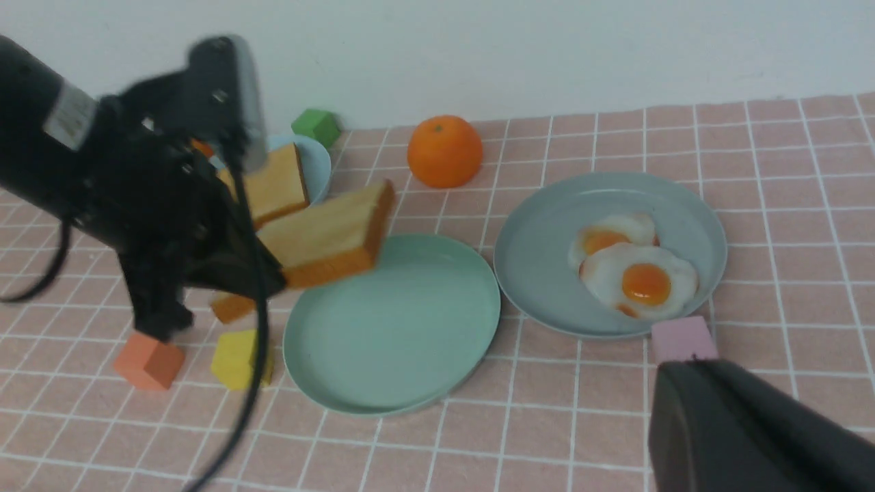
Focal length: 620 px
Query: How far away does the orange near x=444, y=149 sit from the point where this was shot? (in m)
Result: 0.594 meters
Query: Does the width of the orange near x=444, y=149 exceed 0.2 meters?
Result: no
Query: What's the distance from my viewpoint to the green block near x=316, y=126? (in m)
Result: 0.716 meters
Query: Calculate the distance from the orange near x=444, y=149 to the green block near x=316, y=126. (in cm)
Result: 19.9 centimeters
